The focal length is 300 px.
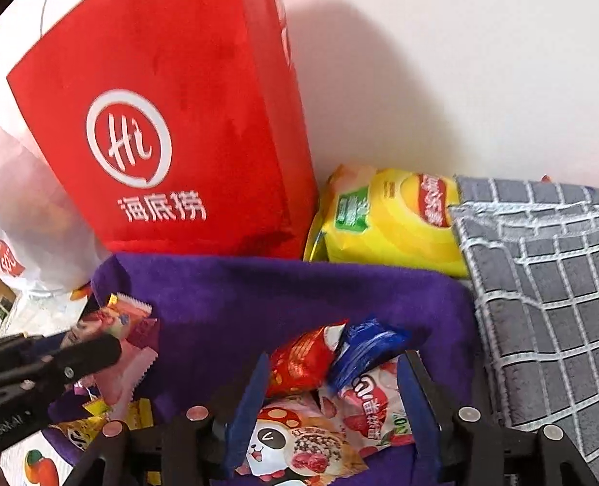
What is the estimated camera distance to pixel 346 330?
7.42 inches

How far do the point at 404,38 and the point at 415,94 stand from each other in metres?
0.058

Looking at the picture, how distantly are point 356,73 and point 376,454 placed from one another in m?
0.305

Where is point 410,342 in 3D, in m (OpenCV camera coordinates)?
(0.076, 0.068, 0.189)

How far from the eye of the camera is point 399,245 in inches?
8.95

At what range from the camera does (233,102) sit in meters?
0.151

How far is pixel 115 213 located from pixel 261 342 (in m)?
0.181

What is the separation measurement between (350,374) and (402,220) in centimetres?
13.4

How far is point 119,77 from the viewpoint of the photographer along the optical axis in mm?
141

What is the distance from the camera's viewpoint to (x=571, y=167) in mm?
242

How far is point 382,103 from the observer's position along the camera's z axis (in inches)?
10.14

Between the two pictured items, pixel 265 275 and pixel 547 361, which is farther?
pixel 265 275

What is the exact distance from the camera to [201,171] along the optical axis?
0.630ft

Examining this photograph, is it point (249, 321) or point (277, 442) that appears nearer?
point (277, 442)

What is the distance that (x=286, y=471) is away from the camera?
0.109m

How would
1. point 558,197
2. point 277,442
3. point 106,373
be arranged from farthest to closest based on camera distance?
point 558,197, point 106,373, point 277,442

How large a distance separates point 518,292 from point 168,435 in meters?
0.206

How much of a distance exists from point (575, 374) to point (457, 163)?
240 mm

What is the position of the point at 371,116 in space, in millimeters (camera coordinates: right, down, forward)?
(67, -127, 269)

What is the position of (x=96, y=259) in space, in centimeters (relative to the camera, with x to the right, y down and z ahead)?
(-24.9, 1.1, 30.2)

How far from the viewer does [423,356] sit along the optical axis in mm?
177

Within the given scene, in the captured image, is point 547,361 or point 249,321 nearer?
point 547,361

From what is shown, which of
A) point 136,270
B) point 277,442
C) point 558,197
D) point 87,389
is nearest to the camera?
point 277,442
